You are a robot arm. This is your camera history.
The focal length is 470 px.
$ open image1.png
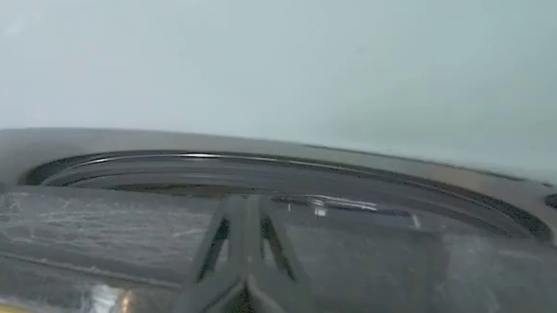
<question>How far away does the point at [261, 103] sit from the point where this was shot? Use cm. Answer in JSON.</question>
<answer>{"result_cm": 11}</answer>
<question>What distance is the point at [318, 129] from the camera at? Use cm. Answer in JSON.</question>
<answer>{"result_cm": 12}</answer>
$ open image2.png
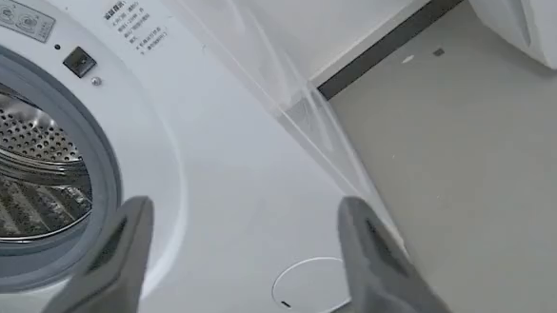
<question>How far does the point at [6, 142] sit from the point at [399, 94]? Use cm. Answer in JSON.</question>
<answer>{"result_cm": 75}</answer>
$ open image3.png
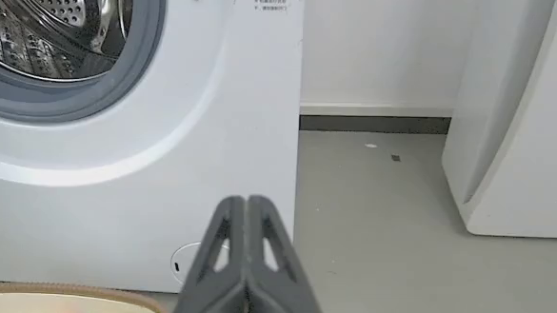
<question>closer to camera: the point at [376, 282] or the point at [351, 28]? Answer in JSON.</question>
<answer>{"result": "point at [376, 282]"}</answer>
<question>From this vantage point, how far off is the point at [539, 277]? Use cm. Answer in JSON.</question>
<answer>{"result_cm": 76}</answer>
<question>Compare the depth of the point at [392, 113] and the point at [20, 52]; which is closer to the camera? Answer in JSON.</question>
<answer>{"result": "point at [20, 52]"}</answer>
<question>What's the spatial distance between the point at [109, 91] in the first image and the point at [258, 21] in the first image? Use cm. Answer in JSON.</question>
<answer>{"result_cm": 5}</answer>
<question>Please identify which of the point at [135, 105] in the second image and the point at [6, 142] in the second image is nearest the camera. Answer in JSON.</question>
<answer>{"result": "point at [135, 105] in the second image"}</answer>
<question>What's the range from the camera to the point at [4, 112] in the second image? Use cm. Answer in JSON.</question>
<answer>{"result_cm": 82}</answer>
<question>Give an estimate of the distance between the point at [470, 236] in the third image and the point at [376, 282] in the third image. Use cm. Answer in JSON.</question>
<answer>{"result_cm": 20}</answer>
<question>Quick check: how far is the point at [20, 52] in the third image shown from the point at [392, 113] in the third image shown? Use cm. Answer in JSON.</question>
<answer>{"result_cm": 75}</answer>
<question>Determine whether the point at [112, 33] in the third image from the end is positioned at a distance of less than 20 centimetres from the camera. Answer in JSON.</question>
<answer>{"result": true}</answer>
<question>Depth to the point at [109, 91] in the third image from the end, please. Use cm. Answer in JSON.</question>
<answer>{"result_cm": 11}</answer>
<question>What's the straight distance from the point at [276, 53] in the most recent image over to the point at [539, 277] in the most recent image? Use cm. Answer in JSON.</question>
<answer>{"result_cm": 58}</answer>
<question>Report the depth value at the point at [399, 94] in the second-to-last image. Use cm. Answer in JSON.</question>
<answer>{"result_cm": 91}</answer>
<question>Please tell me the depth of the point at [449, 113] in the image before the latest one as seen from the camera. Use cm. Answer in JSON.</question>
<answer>{"result_cm": 80}</answer>
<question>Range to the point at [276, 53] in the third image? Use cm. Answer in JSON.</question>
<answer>{"result_cm": 46}</answer>
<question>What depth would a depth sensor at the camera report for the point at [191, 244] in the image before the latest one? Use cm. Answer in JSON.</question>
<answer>{"result_cm": 53}</answer>
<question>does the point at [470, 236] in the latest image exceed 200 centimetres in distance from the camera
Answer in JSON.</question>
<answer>{"result": false}</answer>
